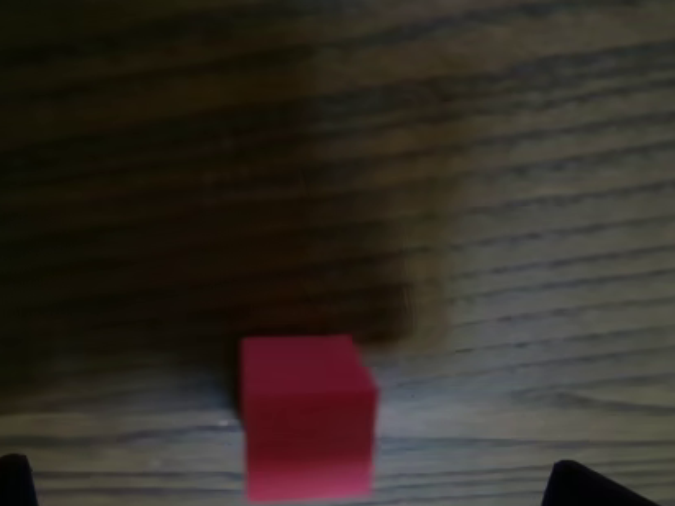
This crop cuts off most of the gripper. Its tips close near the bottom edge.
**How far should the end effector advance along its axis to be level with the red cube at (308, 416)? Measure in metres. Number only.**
0.009

